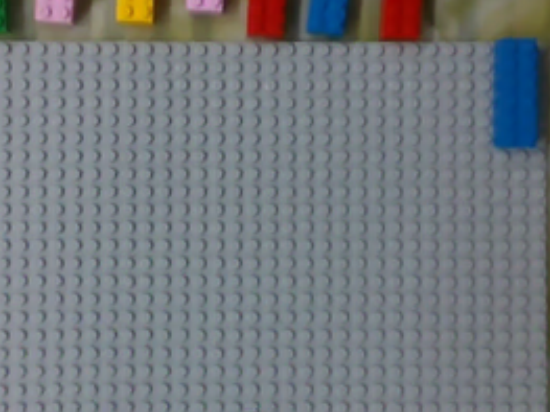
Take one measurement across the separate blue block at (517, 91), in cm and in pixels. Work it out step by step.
True size: about 4.8 cm
Edges: (517, 38), (517, 147)
Size in pixels = 147 - 38 = 109 px
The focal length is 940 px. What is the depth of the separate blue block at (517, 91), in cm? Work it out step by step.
Depth = focal length * true size / size in pixels = 940 * 4.8 / 109 = 41.4 cm
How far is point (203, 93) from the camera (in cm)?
42.2
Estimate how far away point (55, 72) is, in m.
0.420
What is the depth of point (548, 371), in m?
0.422
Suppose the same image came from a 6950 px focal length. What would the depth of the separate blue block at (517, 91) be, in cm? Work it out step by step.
Depth = focal length * true size / size in pixels = 6950 * 4.8 / 109 = 306.1 cm
